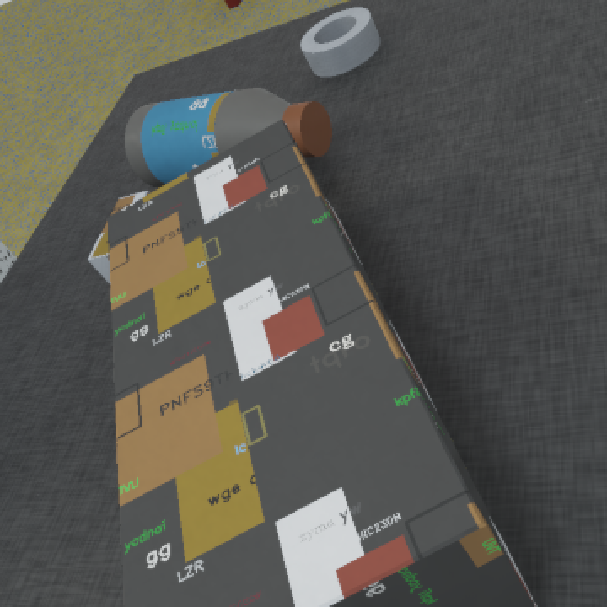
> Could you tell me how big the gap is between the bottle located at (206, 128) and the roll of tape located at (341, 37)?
0.071 meters.
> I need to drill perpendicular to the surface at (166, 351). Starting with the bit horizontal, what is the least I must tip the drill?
90 degrees.
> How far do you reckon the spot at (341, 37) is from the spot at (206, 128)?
0.132 meters.
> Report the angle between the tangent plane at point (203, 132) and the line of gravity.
46 degrees.
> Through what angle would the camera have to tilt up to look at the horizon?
39 degrees.
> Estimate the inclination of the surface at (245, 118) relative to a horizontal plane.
40 degrees.
